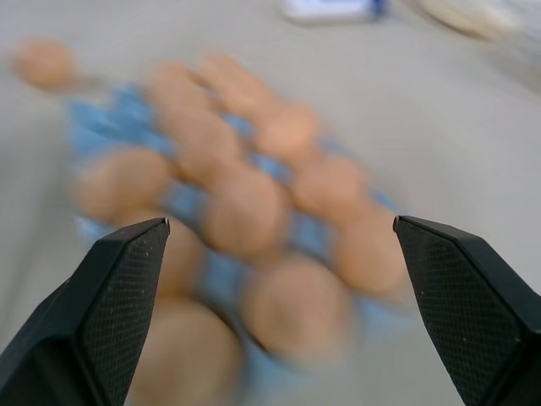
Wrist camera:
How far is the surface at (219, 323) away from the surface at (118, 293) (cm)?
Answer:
about 6.8 cm
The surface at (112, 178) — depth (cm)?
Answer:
about 17.0 cm
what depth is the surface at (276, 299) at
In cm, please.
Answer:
about 13.4 cm
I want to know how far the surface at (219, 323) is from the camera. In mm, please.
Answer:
about 127 mm
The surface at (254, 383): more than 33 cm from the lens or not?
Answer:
no
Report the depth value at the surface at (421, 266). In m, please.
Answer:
about 0.087 m
